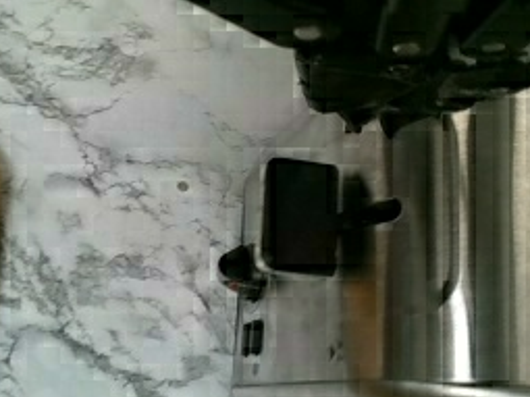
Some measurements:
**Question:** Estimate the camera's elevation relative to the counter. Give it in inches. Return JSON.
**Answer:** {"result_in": 13.5}

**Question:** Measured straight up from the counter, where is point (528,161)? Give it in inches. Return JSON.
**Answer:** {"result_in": 7.5}

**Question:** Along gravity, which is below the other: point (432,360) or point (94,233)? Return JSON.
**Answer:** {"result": "point (94,233)"}

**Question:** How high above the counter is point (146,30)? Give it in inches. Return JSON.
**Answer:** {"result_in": 0.0}

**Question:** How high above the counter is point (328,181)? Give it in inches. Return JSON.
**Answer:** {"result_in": 6.0}

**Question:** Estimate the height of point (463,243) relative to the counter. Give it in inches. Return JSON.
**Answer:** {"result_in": 7.2}

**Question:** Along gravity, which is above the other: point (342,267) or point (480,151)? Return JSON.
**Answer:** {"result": "point (480,151)"}

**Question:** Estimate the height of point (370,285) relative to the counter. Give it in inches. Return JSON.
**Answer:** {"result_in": 6.3}

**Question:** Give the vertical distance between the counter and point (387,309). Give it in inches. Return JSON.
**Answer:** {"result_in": 6.5}

